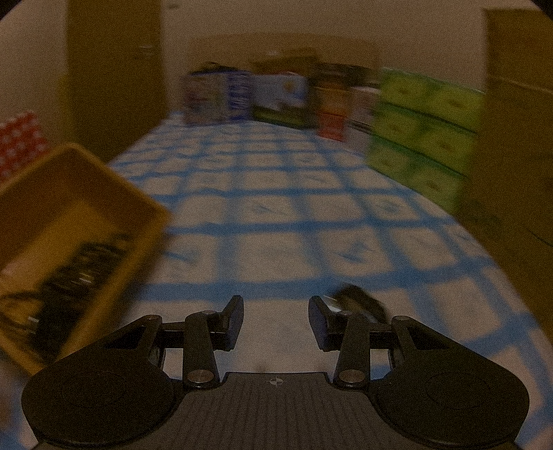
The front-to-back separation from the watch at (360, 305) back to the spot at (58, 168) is 0.05 meters.
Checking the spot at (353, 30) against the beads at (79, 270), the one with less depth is the beads at (79, 270).
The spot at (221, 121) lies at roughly 0.98 meters from the camera.
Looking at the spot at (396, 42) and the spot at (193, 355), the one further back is the spot at (396, 42).
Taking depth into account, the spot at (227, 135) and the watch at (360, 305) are 0.76 meters apart.
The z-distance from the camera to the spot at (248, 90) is 0.93 meters.
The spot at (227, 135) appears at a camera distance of 0.81 meters.
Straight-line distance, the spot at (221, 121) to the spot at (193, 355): 1.07 meters.
